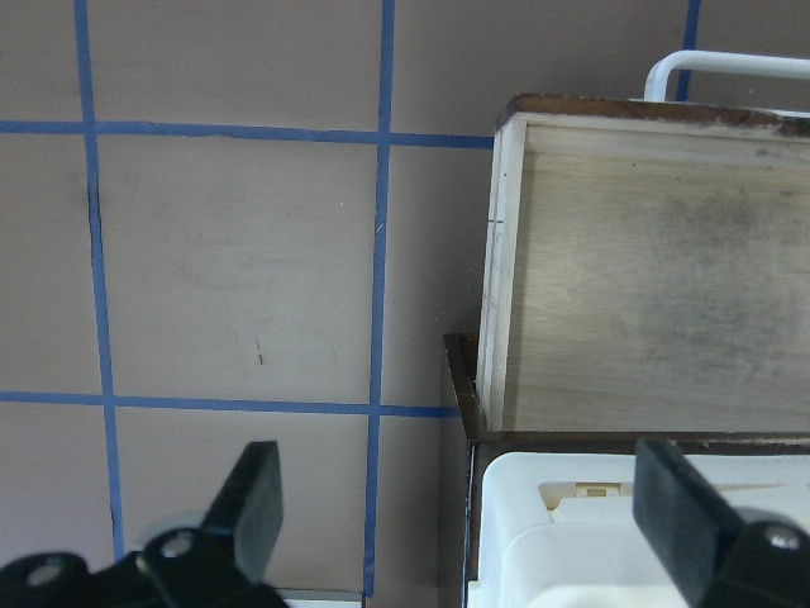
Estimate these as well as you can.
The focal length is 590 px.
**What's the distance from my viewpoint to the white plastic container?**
Roughly 250 mm from the viewpoint.

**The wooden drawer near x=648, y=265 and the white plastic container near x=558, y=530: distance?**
~200 mm

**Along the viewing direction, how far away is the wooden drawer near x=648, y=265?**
It's roughly 382 mm from the lens.

